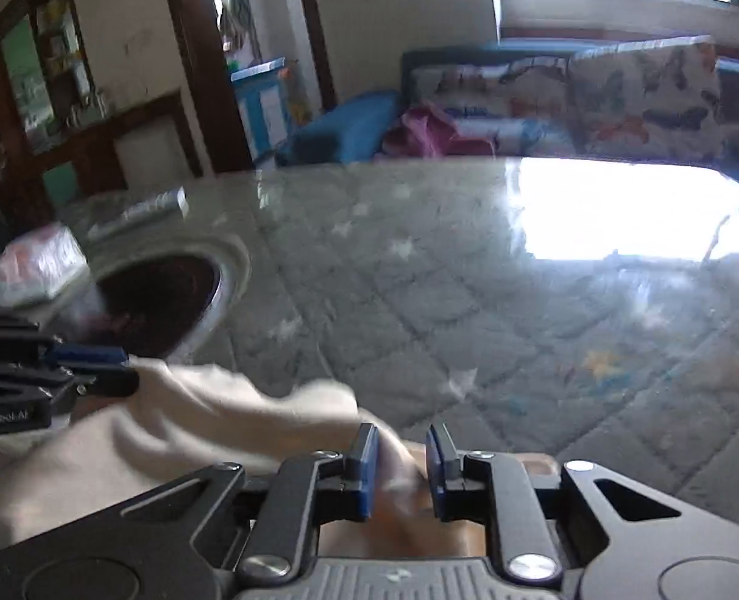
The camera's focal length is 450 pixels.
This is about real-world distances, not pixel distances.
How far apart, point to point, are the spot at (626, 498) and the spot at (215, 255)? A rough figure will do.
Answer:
roughly 0.4 metres
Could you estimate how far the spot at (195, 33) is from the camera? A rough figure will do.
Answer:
Maybe 2.0 metres.
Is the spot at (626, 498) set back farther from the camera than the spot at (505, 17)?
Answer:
no
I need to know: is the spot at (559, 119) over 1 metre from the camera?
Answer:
yes
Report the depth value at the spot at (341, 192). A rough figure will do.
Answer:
0.5 metres.
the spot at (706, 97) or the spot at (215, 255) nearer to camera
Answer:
Looks like the spot at (215, 255).
